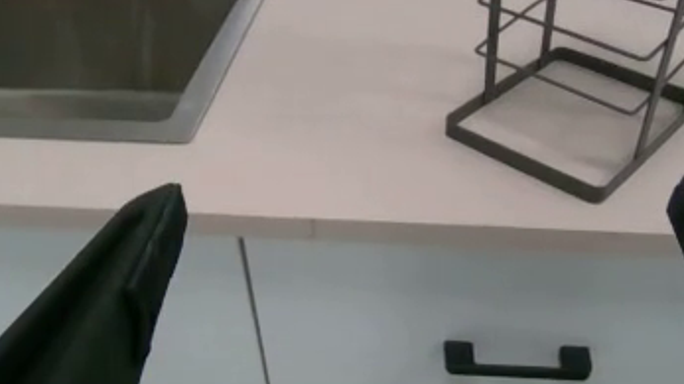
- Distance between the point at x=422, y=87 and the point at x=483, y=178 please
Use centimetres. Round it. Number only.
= 9
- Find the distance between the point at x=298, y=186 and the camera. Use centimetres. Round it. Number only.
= 34
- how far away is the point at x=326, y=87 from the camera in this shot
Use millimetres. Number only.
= 411
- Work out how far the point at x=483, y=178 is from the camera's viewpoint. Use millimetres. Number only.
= 346
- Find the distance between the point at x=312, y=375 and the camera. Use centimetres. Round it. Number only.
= 41
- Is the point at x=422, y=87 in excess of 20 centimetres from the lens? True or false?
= True.
